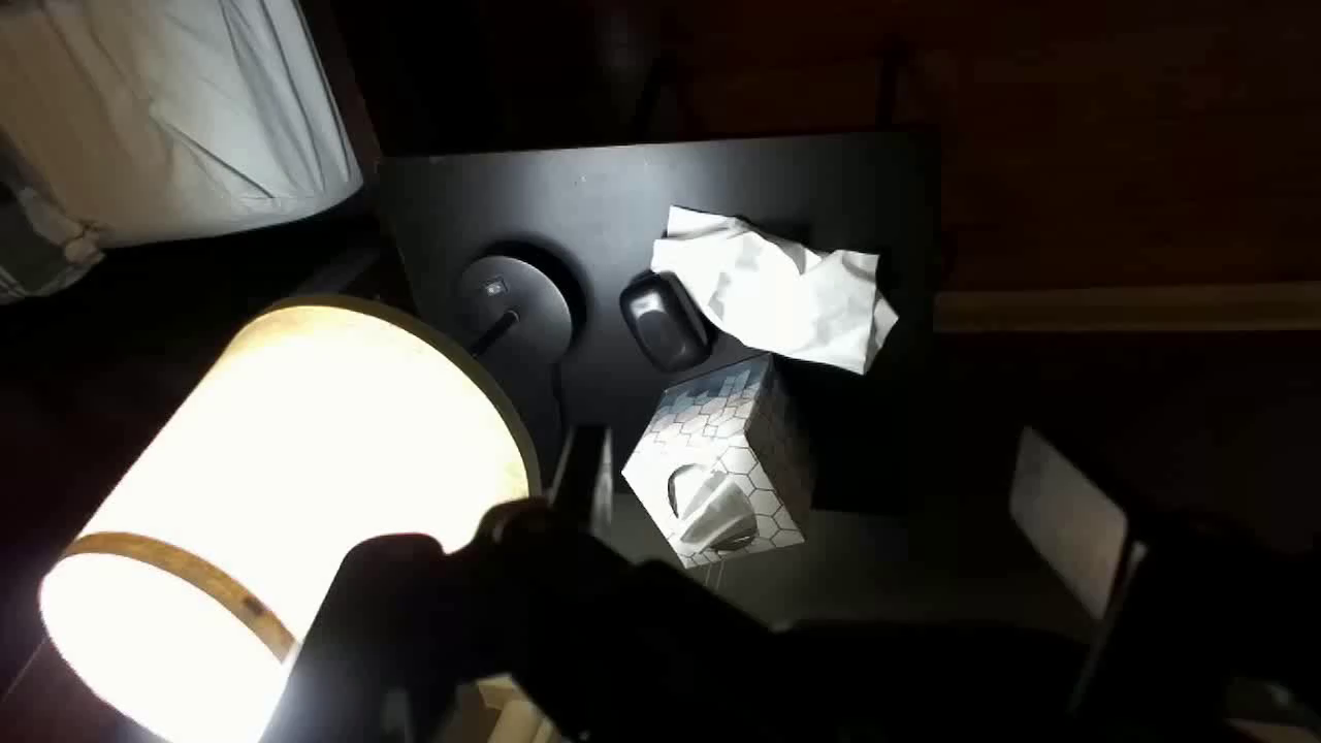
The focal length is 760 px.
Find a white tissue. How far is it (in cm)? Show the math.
Pixel: (791, 297)
Endpoints: (652, 258), (894, 322)
Size in the image = √((894 − 652)² + (322 − 258)²) = 250 px
Real size ≈ 20.7 cm
Depth = focal length × real size ÷ size in the image = 760 × 20.7 ÷ 250 = 62.9 cm
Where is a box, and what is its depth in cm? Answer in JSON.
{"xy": [722, 447], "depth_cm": 57.2}
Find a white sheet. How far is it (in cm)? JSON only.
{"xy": [171, 127], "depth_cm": 80.2}
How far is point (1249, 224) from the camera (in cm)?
111.2
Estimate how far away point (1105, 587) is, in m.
0.13
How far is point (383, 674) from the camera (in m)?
0.09
